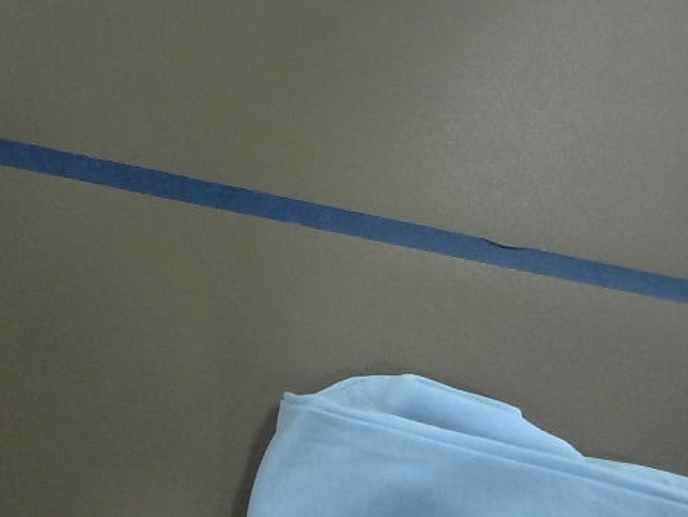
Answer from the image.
- Could you check if the surface at (316, 50) is closer to the camera than 100 mm?
(1) Yes (2) No
- (2) No
- How far into the scene is the surface at (678, 494), counting from the camera?
(1) 138 mm (2) 235 mm
- (2) 235 mm
- What's nearer the camera in this picture, the surface at (548, 8) or the surface at (69, 111)?
(1) the surface at (548, 8) (2) the surface at (69, 111)
- (2) the surface at (69, 111)
- What's the distance from my viewpoint to the surface at (273, 116)?
(1) 267 mm (2) 126 mm
- (1) 267 mm
- From the surface at (548, 8), how far is the surface at (316, 50)?
(1) 76 mm (2) 51 mm (3) 172 mm (4) 115 mm
- (4) 115 mm
- Guess how far the surface at (513, 475) is from the lens.
(1) 77 mm (2) 226 mm (3) 158 mm (4) 110 mm
- (2) 226 mm
